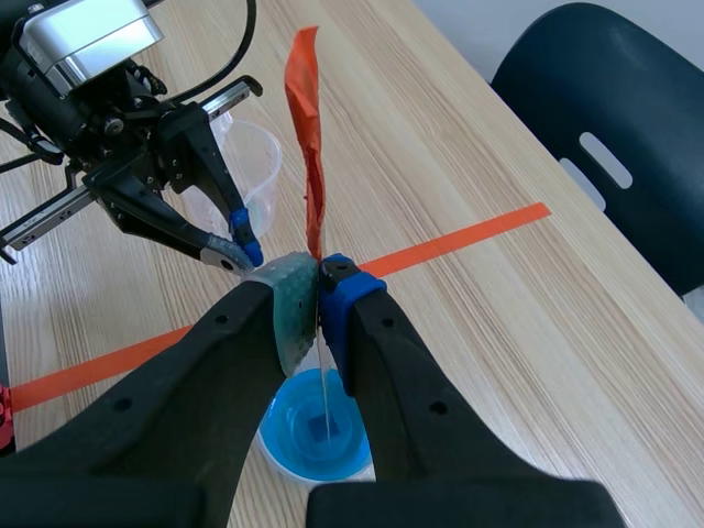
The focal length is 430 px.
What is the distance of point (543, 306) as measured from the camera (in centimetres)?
43.3

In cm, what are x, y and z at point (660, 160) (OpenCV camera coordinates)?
(39.3, -13.3, 55.4)

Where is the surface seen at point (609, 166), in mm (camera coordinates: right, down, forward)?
(362, -137, 615)

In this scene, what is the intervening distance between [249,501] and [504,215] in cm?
37.9

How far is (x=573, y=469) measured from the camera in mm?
355

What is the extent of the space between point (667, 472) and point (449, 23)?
1035mm

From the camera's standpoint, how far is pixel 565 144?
66.2 cm

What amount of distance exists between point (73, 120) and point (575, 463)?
17.01 inches

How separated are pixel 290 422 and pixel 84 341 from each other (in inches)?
7.65

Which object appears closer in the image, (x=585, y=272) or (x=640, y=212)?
(x=585, y=272)

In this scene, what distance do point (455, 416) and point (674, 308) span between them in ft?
1.646

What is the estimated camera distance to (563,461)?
358mm

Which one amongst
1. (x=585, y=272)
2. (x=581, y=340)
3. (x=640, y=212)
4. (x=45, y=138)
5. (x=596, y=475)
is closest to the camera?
(x=45, y=138)

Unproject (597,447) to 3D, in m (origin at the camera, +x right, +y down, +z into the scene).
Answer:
(0.206, 0.160, 0.367)

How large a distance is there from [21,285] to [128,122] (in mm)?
261

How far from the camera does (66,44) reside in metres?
0.183

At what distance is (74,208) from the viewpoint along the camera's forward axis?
0.754 feet

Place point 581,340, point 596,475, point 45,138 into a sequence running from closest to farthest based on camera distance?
point 45,138 → point 596,475 → point 581,340

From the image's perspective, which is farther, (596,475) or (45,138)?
(596,475)

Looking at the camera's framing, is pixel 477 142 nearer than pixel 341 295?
No

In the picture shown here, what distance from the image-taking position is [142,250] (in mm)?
411

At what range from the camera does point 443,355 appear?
1.290ft

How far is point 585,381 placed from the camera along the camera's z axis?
0.397 meters
